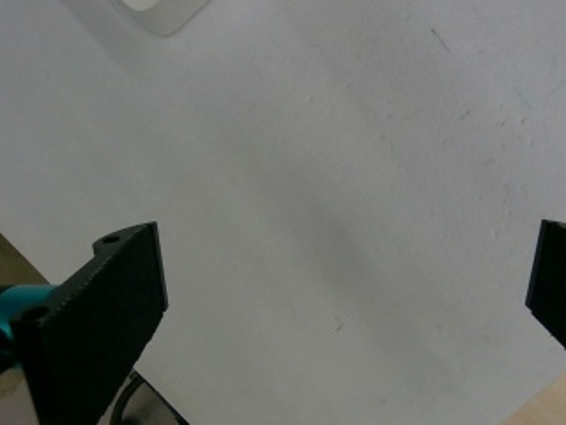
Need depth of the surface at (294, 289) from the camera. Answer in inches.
It's roughly 8.0 inches from the lens.
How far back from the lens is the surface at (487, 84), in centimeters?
The depth is 18.9 centimeters.
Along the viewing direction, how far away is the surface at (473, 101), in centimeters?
Its depth is about 19.0 centimeters.
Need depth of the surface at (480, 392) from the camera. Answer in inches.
Its depth is about 8.0 inches.
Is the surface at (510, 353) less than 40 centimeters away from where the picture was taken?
Yes
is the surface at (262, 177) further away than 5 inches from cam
Yes
